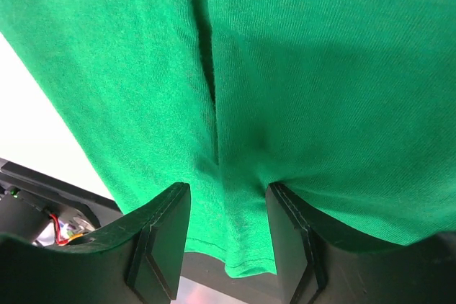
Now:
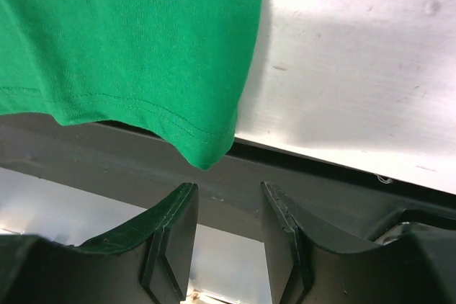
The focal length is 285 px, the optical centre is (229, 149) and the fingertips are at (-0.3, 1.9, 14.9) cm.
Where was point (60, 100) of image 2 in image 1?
[238, 266]
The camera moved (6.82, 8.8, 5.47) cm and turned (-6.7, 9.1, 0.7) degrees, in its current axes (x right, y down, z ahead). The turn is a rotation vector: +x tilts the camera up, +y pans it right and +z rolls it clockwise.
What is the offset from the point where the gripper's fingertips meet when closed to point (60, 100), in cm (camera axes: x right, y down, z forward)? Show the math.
Match in image 1: (238, 266)
Lens distortion: small
Without the rotation = (238, 266) rotated by (6.7, -9.1, -0.7) degrees = (194, 229)
Parallax in x = 194 − 60 = 134 px
Pixels from centre = 194 − 229 = -35 px
Depth = (focal length × move right − pixels from centre × move ahead) ÷ parallax = (285 × 6.82 − (-35) × 5.47) ÷ 134 = (1943.7 − (-191.45)) ÷ 134 = 2135.15 ÷ 134 = 15.9 cm
Right of the camera = (x − centre x) × depth ÷ focal length = (60 − 229) × 15.9 ÷ 285 = -9.4 cm
Down from the camera = (y − centre y) × depth ÷ focal length = (100 − 149) × 15.9 ÷ 285 = -2.7 cm
Offset = (right, down, depth) − fingertips = (-9.4, -2.7, 15.9) − (-0.3, 1.9, 14.9) = (-9.1, -4.6, 1.0) cm
Between the fingers? no
